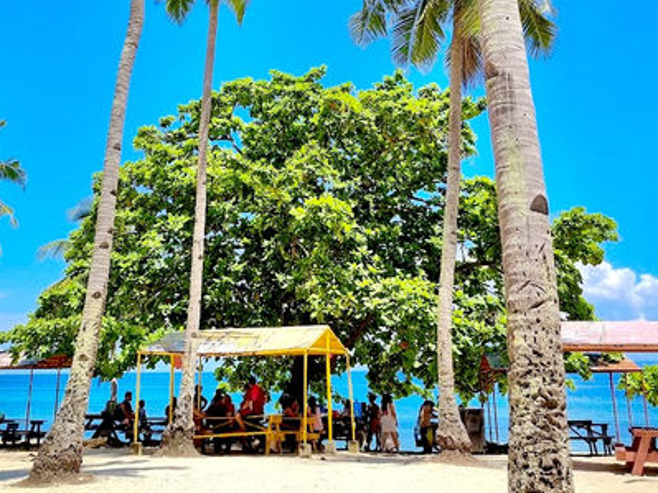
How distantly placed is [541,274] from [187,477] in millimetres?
9469

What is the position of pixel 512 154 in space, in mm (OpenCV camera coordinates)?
(1211, -617, 4713)

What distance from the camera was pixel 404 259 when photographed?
846 inches

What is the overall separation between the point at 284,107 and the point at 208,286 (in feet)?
20.2

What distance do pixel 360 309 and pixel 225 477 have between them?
731 centimetres

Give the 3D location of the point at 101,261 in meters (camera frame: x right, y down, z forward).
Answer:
(-3.80, 0.25, 11.51)

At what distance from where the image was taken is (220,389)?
20.0m

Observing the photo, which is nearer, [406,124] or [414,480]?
[414,480]

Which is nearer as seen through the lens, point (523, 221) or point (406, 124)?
point (523, 221)

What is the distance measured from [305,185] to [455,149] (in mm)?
5575

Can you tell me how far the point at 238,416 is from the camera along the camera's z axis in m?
18.2

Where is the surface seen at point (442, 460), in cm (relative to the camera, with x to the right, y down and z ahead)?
(238, 450, 1517)

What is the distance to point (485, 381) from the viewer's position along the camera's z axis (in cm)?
1987

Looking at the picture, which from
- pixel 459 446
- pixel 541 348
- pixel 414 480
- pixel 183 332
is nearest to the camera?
pixel 541 348

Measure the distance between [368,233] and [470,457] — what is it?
24.2 ft

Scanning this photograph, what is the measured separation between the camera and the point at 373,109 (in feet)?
71.4

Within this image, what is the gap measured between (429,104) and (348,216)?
4809 millimetres

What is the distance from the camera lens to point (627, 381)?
85.5ft

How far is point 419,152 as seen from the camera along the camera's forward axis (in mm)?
21931

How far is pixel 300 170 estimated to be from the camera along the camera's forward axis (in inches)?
801

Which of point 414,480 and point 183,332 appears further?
point 183,332

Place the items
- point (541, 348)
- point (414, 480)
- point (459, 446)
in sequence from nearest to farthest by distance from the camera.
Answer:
point (541, 348) → point (414, 480) → point (459, 446)

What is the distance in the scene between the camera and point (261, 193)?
64.7 ft
